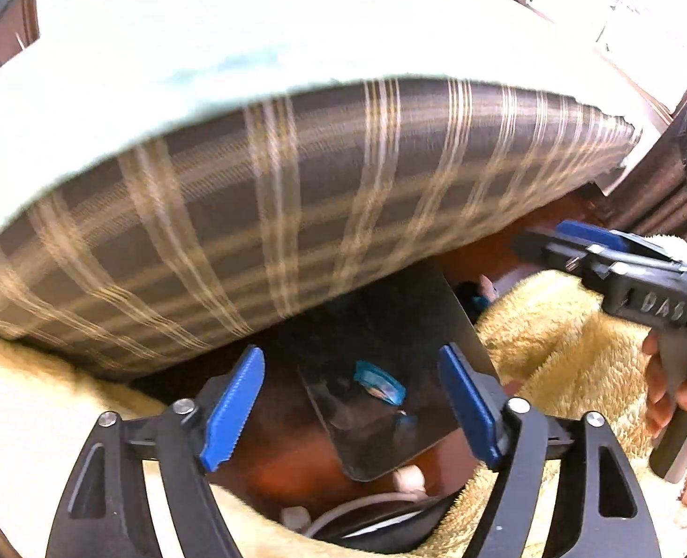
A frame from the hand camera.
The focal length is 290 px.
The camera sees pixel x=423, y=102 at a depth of 8.3 cm.
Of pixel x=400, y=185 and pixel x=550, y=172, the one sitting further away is pixel x=550, y=172.
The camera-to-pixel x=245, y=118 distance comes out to 6.3 cm.
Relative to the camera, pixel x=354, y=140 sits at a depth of 8.3 cm.
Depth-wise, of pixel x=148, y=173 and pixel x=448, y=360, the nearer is pixel x=148, y=173.
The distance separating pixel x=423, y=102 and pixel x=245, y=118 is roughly 5.9 cm.
